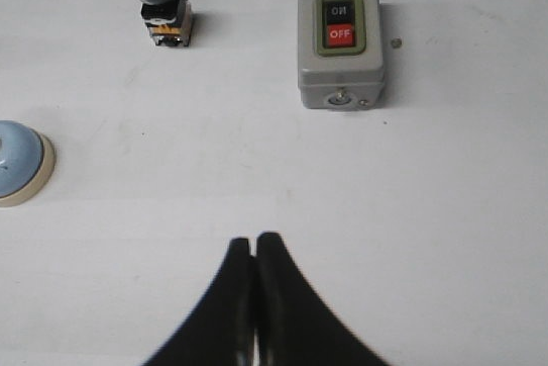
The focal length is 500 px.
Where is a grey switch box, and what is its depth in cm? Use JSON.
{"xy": [340, 63], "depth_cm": 33.6}
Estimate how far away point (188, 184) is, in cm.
36.2
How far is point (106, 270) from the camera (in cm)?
33.7
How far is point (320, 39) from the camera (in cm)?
34.5
